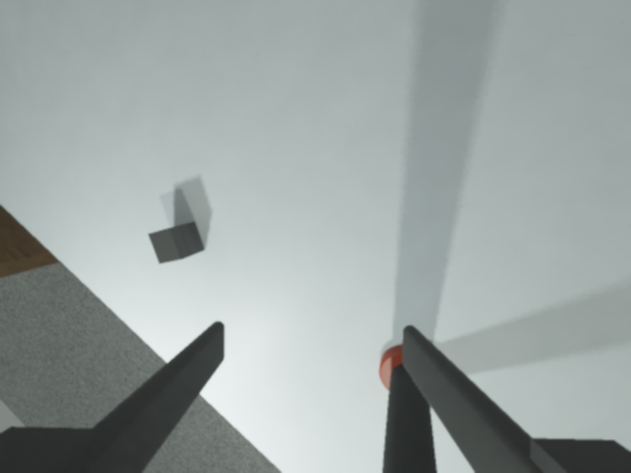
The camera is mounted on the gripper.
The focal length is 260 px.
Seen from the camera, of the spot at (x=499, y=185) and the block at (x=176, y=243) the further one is the block at (x=176, y=243).
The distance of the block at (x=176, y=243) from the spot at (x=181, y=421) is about 231 cm.
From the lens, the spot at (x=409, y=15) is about 31 cm away.
